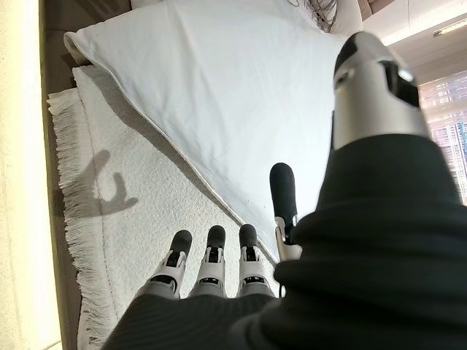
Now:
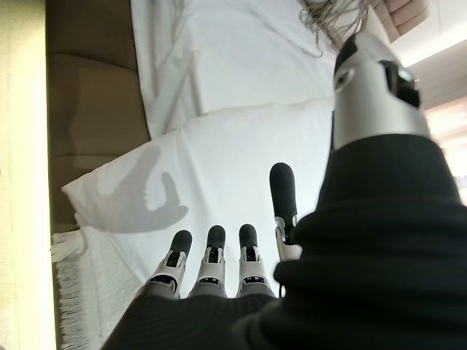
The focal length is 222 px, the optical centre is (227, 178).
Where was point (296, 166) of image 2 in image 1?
[260, 50]
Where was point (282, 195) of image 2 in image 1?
on the gripper
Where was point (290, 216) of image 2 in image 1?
on the gripper
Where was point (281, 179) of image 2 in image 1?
on the gripper
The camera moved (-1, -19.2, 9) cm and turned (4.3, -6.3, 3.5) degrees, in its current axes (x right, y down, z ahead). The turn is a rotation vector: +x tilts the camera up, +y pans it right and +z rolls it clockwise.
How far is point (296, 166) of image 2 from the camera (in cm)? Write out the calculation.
In image 1: (260, 50)
Lens distortion: small
Without the rotation = (260, 50) rotated by (-4.3, 6.3, -3.5) degrees = (276, 67)
Shift in y = 67 − 166 = -99 px
Pixels from centre = 67 − 178 = -111 px
Depth = (focal length × move down − pixels from centre × move ahead) ÷ shift = (222 × (-19.2) − (-111) × 9) ÷ (-99) = (-4262.4 − (-999)) ÷ (-99) = -3263.4 ÷ (-99) = 33.0 cm
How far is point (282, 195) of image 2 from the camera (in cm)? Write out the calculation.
In image 1: it moves with the camera, so can't triangulate
Depth by eye ≈ 11.6 cm
